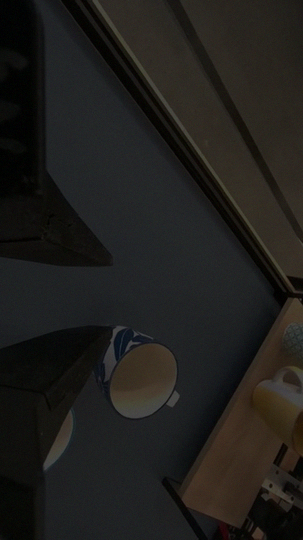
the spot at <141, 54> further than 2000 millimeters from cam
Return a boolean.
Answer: False
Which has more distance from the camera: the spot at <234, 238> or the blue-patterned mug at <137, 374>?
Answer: The spot at <234, 238>
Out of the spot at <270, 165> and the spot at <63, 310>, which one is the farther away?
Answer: The spot at <270, 165>
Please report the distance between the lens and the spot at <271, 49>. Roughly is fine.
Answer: About 1687 millimeters
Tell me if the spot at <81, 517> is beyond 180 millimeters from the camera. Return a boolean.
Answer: True
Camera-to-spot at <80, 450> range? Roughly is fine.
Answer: About 367 millimeters
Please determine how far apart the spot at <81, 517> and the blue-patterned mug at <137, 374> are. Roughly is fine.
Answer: About 246 millimeters
